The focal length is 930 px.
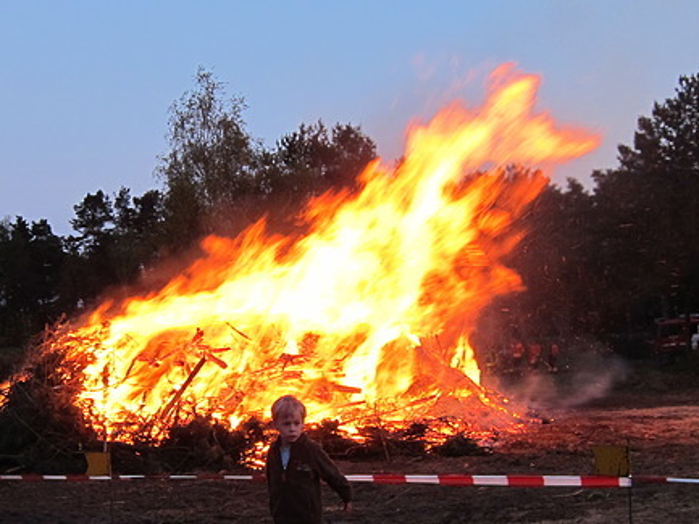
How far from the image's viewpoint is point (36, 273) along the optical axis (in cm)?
6588

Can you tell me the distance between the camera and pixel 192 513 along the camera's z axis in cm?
1162

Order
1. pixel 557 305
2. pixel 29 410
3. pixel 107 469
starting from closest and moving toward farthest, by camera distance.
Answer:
pixel 107 469 < pixel 29 410 < pixel 557 305

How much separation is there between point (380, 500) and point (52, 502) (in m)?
4.61

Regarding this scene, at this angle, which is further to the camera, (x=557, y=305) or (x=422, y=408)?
(x=557, y=305)

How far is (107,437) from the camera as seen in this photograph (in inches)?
626

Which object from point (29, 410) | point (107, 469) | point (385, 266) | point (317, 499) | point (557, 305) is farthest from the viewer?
point (557, 305)

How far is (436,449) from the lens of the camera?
17.3m

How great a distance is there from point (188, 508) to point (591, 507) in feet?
16.6

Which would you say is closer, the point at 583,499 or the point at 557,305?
the point at 583,499

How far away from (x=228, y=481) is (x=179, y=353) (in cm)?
373

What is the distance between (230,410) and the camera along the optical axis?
17.1 m

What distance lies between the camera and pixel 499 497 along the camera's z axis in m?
12.1

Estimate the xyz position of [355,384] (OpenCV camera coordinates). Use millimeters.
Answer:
(120, 2507, 18935)

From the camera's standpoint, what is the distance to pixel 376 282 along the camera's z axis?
64.2ft

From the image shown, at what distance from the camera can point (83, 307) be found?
49.7 meters

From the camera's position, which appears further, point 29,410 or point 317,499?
point 29,410

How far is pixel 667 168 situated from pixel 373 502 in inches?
2251

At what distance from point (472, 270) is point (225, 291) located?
561 centimetres

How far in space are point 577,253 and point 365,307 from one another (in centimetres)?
3251

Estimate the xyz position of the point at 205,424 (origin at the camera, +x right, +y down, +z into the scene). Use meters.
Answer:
(-2.54, 2.88, 16.20)

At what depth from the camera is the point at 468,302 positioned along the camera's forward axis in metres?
21.3

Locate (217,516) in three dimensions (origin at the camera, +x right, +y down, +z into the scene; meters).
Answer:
(-1.64, 3.17, 11.33)
